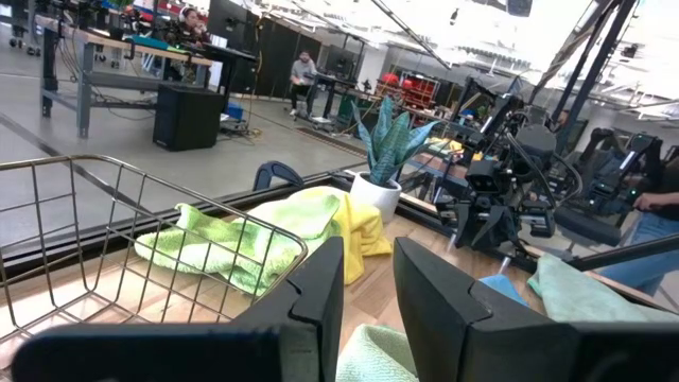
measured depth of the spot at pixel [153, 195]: 232cm
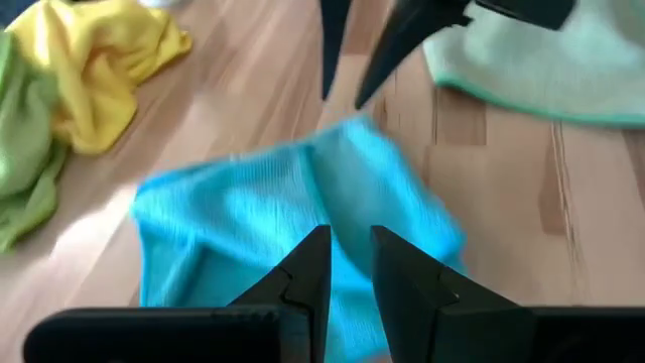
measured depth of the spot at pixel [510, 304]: 6cm
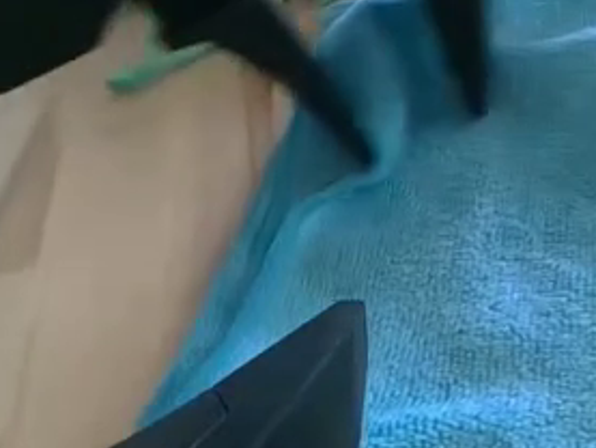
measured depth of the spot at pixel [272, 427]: 7cm
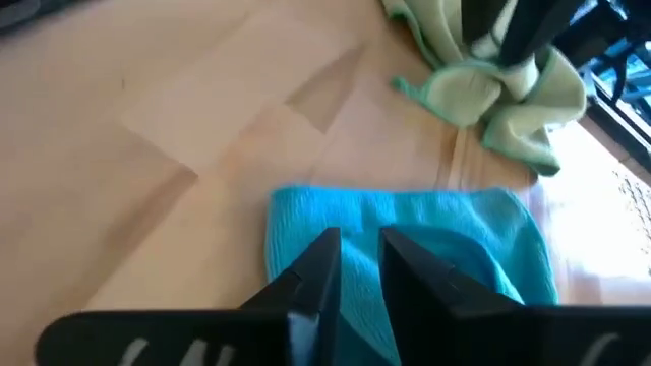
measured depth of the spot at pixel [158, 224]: 13cm
